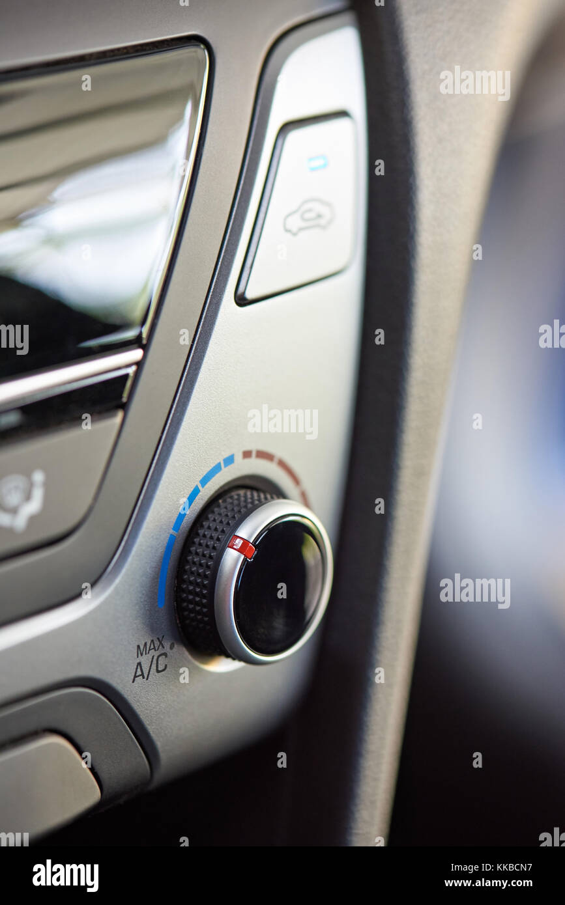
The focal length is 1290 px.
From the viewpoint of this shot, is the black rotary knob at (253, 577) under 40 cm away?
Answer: Yes.
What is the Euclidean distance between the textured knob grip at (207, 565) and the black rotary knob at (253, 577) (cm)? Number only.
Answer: 0.9
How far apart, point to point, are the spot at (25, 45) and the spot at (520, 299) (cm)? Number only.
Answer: 13.7
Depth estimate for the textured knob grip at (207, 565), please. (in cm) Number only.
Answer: 24.2
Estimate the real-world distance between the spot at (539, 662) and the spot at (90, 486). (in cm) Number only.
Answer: 12.7
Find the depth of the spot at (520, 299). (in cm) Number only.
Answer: 30.6
